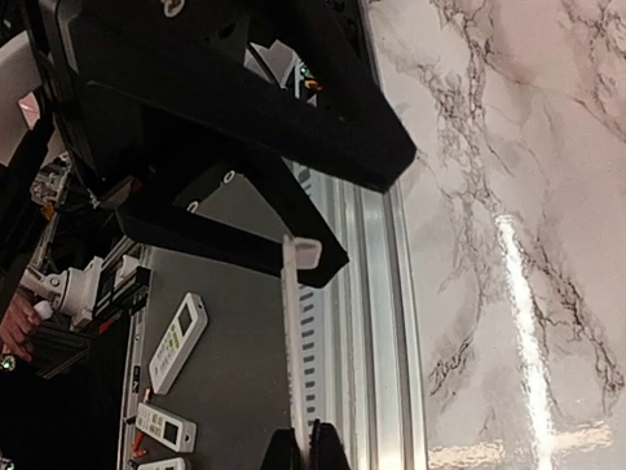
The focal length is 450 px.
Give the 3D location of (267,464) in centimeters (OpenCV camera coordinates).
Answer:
(-0.8, 4.4, 7.7)

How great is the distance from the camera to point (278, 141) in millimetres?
90

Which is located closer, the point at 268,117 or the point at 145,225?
the point at 268,117

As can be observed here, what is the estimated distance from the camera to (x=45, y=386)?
870 millimetres

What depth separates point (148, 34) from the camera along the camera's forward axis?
0.256ft

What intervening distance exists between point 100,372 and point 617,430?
93.2 cm

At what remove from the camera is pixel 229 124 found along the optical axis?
3.46 inches

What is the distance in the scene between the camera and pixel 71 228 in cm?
287.6

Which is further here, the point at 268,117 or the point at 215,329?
the point at 215,329

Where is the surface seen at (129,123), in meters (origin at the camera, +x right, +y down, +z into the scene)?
(-0.054, -0.033, 0.122)

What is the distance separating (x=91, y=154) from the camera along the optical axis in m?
0.116

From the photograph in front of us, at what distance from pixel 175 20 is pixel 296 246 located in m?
0.073

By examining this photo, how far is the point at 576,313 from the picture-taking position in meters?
0.206

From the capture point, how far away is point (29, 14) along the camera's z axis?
85mm

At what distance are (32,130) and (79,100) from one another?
27 millimetres

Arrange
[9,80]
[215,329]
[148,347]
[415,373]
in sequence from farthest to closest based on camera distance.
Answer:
1. [148,347]
2. [215,329]
3. [415,373]
4. [9,80]

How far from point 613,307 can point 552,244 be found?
2.07 inches

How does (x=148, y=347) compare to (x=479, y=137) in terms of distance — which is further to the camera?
(x=148, y=347)

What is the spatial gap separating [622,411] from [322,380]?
220 mm

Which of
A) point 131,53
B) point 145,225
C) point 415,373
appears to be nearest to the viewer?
point 131,53

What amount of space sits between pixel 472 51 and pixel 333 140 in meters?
0.284

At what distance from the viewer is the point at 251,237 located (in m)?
0.148

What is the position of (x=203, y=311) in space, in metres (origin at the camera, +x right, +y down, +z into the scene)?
(-0.129, 0.091, 0.512)
